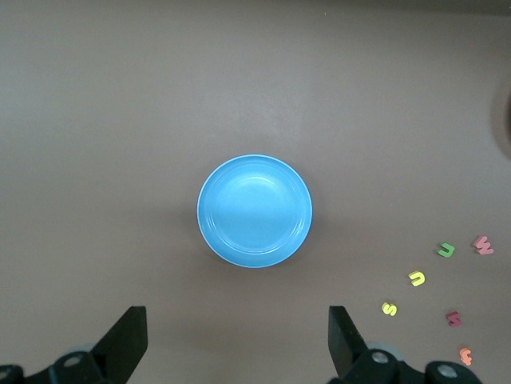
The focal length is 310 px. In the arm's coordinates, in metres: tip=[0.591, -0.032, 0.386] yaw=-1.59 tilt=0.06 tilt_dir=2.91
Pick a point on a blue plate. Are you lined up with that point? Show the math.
Blue plate: pixel (254, 206)
Going straight down, the gripper lands at: (255, 198)
Offset right in the image ≈ -0.002 m
Offset up in the image ≈ -0.014 m
Image right, in the arm's axes = (cos(yaw), sin(yaw)) = (cos(-1.59), sin(-1.59)) = (-0.019, -1.000)
Image up, in the arm's axes = (-sin(yaw), cos(yaw)) = (1.000, -0.019)
Move = offset right × image right + offset up × image up = -0.002 × (-0.019, -1.000) + (-0.014) × (1.000, -0.019) = (-0.014, 0.002) m
Target = tip + move = (0.591, -0.032) + (-0.014, 0.002) = (0.577, -0.030) m
Length of the move = √((-0.014)² + 0.002²) = 0.014 m
Lined up (within 0.02 m)? 0.014 < 0.02, so yes
